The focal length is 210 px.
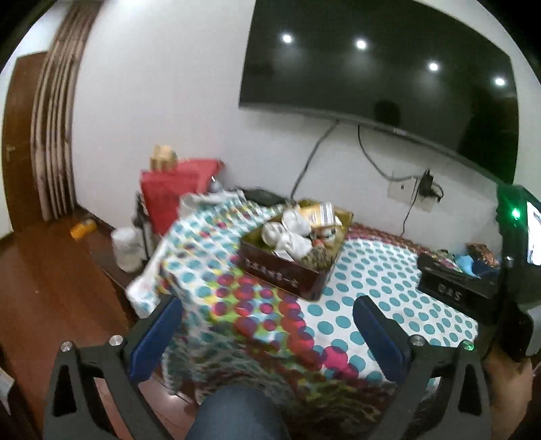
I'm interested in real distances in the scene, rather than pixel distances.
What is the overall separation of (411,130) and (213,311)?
608mm

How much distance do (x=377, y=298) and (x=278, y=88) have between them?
0.583 meters

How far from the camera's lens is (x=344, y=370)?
0.668 ft

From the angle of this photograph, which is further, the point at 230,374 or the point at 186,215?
the point at 186,215

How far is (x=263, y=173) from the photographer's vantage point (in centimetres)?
72.1

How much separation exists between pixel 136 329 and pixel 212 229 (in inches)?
15.96

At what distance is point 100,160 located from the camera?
1.156 metres

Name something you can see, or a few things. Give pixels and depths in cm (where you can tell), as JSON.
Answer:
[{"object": "polka-dot cloth", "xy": [372, 288], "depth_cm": 35.0}, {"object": "black box", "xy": [453, 281]}, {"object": "rectangular tin box", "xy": [287, 276], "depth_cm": 31.0}, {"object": "white jar", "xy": [127, 250], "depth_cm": 47.8}]

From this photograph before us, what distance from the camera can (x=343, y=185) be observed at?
62.9 centimetres

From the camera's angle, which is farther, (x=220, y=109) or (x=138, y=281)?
(x=220, y=109)

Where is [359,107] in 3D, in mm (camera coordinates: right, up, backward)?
(244, 332, -434)

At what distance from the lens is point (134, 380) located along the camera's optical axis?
0.172 ft

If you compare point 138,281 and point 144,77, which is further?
point 144,77

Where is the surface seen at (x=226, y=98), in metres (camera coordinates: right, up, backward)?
(-0.151, 0.510, -0.655)

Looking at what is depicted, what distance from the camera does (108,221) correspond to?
4.558 feet

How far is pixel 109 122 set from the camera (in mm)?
971

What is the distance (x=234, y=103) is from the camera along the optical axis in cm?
65.4

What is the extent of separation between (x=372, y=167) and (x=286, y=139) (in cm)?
29.8
